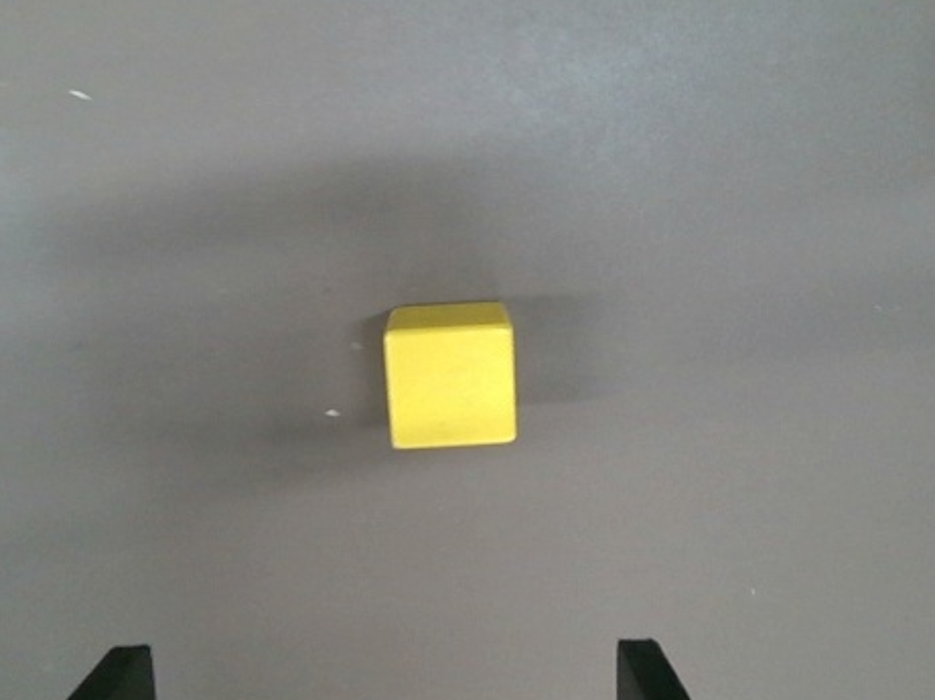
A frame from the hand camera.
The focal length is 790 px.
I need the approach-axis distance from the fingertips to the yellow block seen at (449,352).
Around 14.7 cm
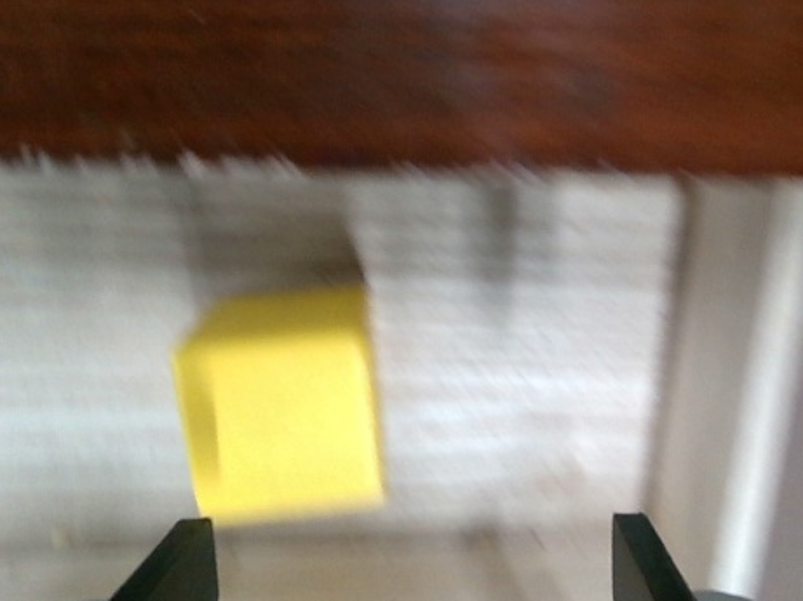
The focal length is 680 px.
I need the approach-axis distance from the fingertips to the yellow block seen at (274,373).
Around 2.8 cm
